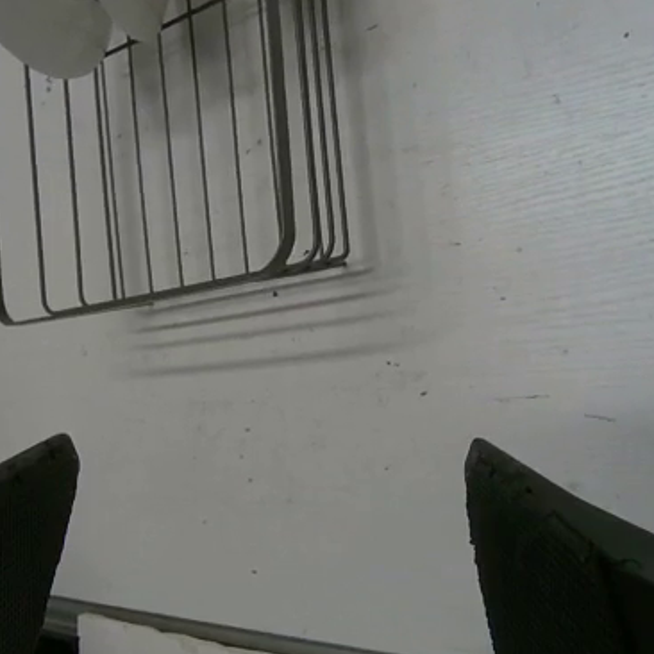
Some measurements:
How far ahead, along the approach direction, is the rack at column 285, row 168 from the gripper fingers?
A: 16.5 inches
B: 27.7 inches
C: 46.8 inches
D: 9.8 inches
Answer:
D
